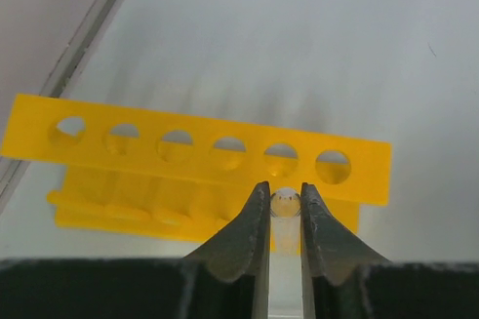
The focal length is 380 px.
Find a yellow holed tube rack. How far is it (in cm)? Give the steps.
Location: (153, 174)
Edge pixels: (3, 155), (385, 202)
Size in pixels = √((385 − 3)² + (202 − 155)²) = 385 px
Real size ≈ 22.3 cm
Distance from the camera = focal length × real size ÷ size in pixels = 380 × 22.3 ÷ 385 = 22.0 cm
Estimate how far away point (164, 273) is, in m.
0.035
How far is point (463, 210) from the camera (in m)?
0.320
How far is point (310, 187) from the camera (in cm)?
14.4
